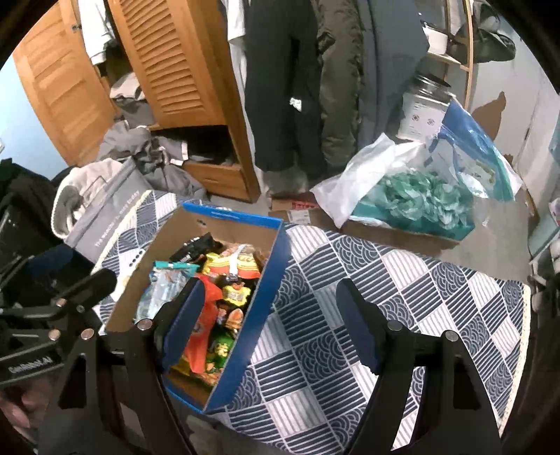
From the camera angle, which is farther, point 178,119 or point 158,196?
point 178,119

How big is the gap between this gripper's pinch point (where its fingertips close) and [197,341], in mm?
173

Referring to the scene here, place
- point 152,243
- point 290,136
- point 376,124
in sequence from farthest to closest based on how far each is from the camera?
point 290,136
point 376,124
point 152,243

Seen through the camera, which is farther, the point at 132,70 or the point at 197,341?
the point at 132,70

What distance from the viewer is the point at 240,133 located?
0.735m

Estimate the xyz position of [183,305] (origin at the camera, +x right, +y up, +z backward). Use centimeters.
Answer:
(-4.0, -3.6, -8.9)

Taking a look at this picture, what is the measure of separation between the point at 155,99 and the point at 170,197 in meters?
0.468

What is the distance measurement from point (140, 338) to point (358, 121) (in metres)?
0.517

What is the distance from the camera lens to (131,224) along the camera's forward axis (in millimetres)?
544

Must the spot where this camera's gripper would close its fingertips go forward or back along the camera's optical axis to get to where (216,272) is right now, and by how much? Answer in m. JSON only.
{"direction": "forward", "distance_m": 0.173}

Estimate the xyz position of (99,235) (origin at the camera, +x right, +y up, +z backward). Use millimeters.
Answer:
(-516, -25, -499)

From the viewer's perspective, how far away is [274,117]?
49.7 centimetres

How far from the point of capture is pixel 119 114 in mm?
856

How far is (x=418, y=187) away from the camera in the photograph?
0.387 m

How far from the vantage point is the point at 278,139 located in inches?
21.23

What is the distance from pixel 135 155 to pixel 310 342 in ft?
3.076

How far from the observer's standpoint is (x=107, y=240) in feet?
1.713

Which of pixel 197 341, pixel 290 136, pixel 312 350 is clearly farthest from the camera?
pixel 290 136

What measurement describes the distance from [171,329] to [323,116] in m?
0.497

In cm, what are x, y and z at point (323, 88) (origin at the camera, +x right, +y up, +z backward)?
(11.5, 30.2, -39.3)

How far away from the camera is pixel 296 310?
1.105 feet

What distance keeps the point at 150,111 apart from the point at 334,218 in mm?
956

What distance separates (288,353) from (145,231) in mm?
481

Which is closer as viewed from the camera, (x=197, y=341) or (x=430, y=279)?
(x=197, y=341)

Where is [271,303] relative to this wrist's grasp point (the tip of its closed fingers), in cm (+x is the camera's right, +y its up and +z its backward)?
(-0.1, -9.3, -21.8)

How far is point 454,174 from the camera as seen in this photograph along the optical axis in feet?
1.059

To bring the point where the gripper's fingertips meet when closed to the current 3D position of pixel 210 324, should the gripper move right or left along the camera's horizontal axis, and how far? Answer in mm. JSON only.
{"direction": "left", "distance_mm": 81}
